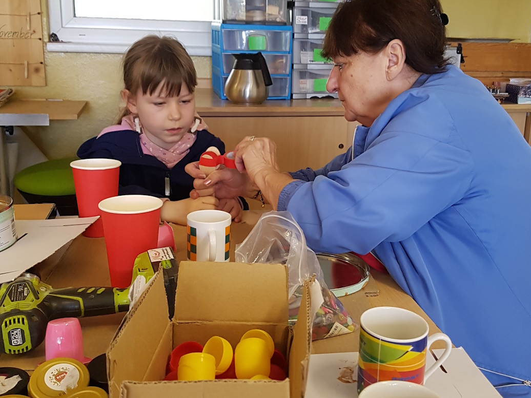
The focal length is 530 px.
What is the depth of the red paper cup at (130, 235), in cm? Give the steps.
Opposite edges: (125, 195), (125, 287)
Actual size: about 15.1 cm
Size in pixels = 287 - 195 = 92 px
Distance from the camera = focal length * actual size / size in pixels = 530 * 15.1 / 92 = 87.0 cm
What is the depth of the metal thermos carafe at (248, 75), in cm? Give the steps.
Opposite edges: (248, 53), (248, 104)
Actual size: about 24.4 cm
Size in pixels = 104 - 53 = 51 px
Distance from the camera = focal length * actual size / size in pixels = 530 * 24.4 / 51 = 253.6 cm
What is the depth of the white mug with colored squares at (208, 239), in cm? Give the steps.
Opposite edges: (209, 209), (209, 261)
Actual size: about 8.5 cm
Size in pixels = 261 - 209 = 52 px
Distance from the camera = focal length * actual size / size in pixels = 530 * 8.5 / 52 = 86.6 cm
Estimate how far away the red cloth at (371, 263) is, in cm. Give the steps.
Opposite edges: (352, 253), (386, 271)
Actual size: about 7.7 cm
Size in pixels = sqrt((386 - 352)^2 + (271 - 253)^2) = 38 px
Distance from the camera = focal length * actual size / size in pixels = 530 * 7.7 / 38 = 107.4 cm
